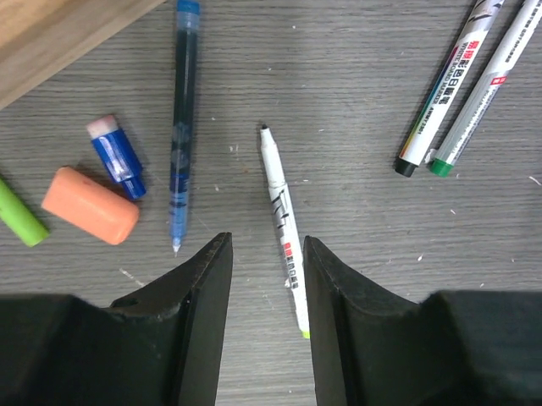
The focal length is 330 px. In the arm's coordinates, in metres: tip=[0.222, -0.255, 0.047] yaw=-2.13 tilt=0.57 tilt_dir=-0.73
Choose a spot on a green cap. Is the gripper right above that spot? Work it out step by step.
Green cap: pixel (15, 215)
Spot straight below the gripper: (260, 215)
Gap right in the image ≈ -0.121 m
Gap up in the image ≈ 0.005 m
Image right, in the arm's axes = (cos(yaw), sin(yaw)) = (cos(-2.13), sin(-2.13)) = (-0.531, -0.848)
Image up, in the arm's axes = (-sin(yaw), cos(yaw)) = (0.848, -0.531)
Move = gap right * image right + gap up * image up = -0.121 * (-0.531, -0.848) + 0.005 * (0.848, -0.531) = (0.068, 0.100) m
Target = tip + move = (0.222, -0.255) + (0.068, 0.100) = (0.290, -0.155) m
Length of the move = sqrt(0.068^2 + 0.100^2) = 0.121 m
Lined up (within 0.02 m)? 0.121 >= 0.02, so no
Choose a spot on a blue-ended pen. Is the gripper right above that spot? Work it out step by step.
Blue-ended pen: pixel (189, 84)
Spot straight below the gripper: (260, 215)
Gap right in the image ≈ -0.032 m
Gap up in the image ≈ 0.067 m
Image right, in the arm's axes = (cos(yaw), sin(yaw)) = (cos(-2.13), sin(-2.13)) = (-0.531, -0.848)
Image up, in the arm's axes = (-sin(yaw), cos(yaw)) = (0.848, -0.531)
Move = gap right * image right + gap up * image up = -0.032 * (-0.531, -0.848) + 0.067 * (0.848, -0.531) = (0.074, -0.008) m
Target = tip + move = (0.222, -0.255) + (0.074, -0.008) = (0.296, -0.263) m
Length of the move = sqrt(0.074^2 + (-0.008)^2) = 0.074 m
Lined up (within 0.02 m)? 0.074 >= 0.02, so no
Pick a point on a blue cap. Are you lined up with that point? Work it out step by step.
Blue cap: pixel (134, 188)
Spot straight below the gripper: (260, 215)
Gap right in the image ≈ -0.062 m
Gap up in the image ≈ 0.019 m
Image right, in the arm's axes = (cos(yaw), sin(yaw)) = (cos(-2.13), sin(-2.13)) = (-0.531, -0.848)
Image up, in the arm's axes = (-sin(yaw), cos(yaw)) = (0.848, -0.531)
Move = gap right * image right + gap up * image up = -0.062 * (-0.531, -0.848) + 0.019 * (0.848, -0.531) = (0.049, 0.042) m
Target = tip + move = (0.222, -0.255) + (0.049, 0.042) = (0.271, -0.213) m
Length of the move = sqrt(0.049^2 + 0.042^2) = 0.065 m
Lined up (within 0.02 m)? 0.065 >= 0.02, so no
